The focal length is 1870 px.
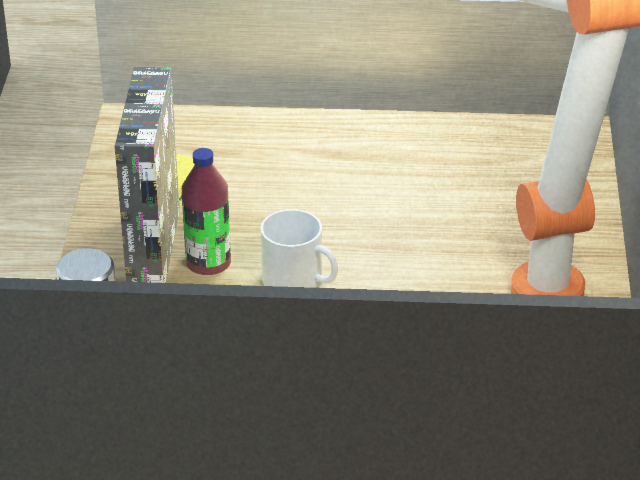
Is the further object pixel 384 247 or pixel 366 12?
pixel 366 12

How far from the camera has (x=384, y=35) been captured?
3.112 metres

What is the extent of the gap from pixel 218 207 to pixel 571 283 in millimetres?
523

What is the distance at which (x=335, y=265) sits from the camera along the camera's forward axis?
2.693 meters

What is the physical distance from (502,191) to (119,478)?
90.4cm

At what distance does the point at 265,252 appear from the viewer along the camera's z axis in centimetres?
270.8

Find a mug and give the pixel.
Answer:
(294, 250)

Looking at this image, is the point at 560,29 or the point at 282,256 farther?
the point at 560,29

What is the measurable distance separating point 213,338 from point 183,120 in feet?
3.257

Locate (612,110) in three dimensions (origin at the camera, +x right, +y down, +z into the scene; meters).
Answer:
(0.479, -0.212, 3.056)

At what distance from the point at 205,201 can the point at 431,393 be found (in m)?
0.623

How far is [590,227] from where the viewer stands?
261.8 cm

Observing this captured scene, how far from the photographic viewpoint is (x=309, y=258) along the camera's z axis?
2.700 meters

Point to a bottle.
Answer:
[206, 216]

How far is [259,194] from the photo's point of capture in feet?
9.627

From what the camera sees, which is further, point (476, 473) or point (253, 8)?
point (253, 8)

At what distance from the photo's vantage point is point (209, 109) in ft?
10.255

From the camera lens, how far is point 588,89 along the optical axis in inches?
93.93

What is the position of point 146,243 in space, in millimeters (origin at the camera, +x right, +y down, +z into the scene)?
(-250, 5, 2689)
